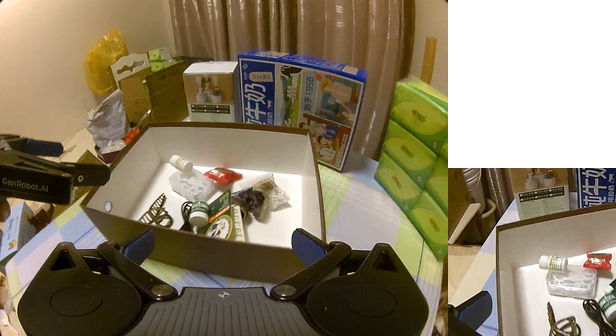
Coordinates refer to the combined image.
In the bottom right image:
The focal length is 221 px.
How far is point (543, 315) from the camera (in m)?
0.365
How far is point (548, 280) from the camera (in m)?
0.389
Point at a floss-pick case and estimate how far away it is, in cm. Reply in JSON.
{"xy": [571, 283], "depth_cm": 38.5}
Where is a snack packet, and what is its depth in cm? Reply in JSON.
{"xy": [597, 260], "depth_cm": 40.5}
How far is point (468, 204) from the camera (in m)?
1.295
